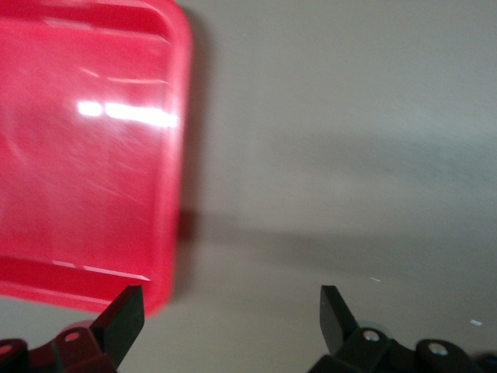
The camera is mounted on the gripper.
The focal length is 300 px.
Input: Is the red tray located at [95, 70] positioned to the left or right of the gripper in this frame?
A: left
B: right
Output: A
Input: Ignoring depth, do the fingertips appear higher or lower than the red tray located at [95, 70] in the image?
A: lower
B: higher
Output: A
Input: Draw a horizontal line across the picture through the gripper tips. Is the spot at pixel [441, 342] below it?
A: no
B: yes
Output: B
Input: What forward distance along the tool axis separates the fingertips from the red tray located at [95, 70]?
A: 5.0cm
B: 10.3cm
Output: B
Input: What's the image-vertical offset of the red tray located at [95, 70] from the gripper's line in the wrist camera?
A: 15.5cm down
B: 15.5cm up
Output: B
